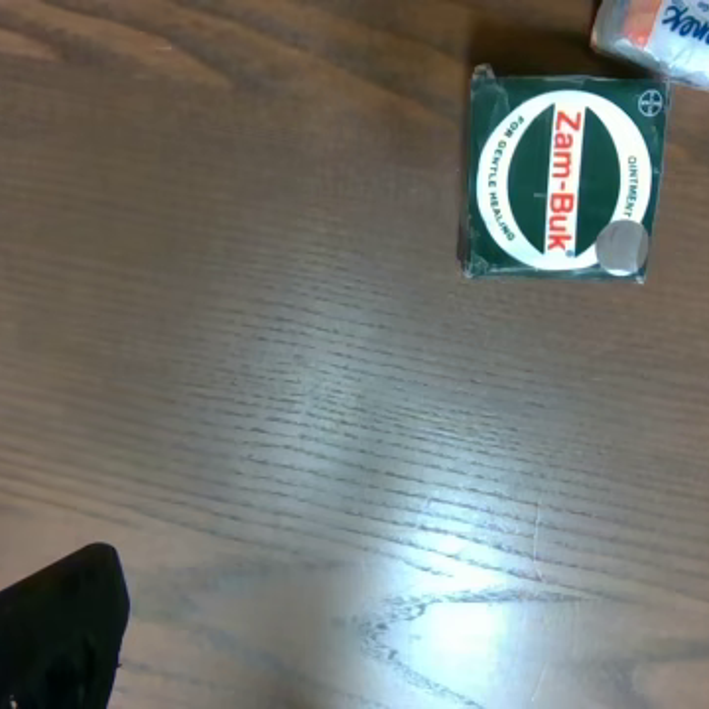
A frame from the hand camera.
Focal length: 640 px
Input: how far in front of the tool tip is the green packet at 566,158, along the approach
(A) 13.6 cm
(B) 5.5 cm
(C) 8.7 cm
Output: (A) 13.6 cm
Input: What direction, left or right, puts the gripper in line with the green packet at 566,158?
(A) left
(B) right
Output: (B) right
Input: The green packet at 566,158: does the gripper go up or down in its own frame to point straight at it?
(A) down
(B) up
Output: (B) up
